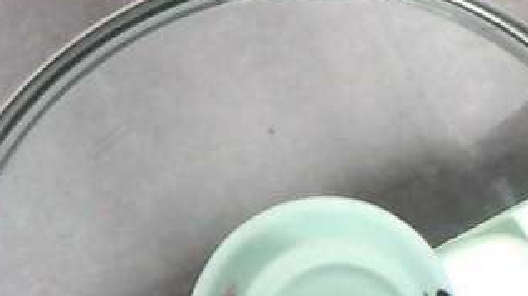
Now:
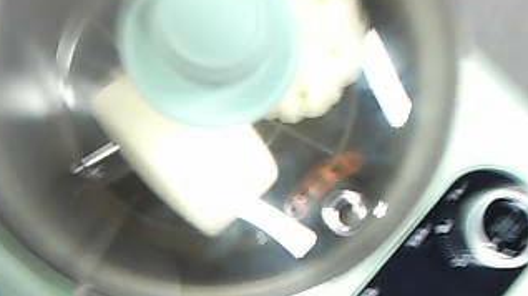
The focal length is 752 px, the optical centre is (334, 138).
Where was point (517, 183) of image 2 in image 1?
out of view
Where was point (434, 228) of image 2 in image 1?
out of view
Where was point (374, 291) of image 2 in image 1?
out of view
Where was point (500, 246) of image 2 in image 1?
out of view
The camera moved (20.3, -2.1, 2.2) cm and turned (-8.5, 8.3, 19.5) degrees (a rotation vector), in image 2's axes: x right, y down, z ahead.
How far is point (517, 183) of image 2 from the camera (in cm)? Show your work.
Match in image 1: out of view, so can't triangulate
Depth ≈ 32.7 cm
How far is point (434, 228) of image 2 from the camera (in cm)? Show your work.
Match in image 1: out of view, so can't triangulate
Depth ≈ 32.2 cm
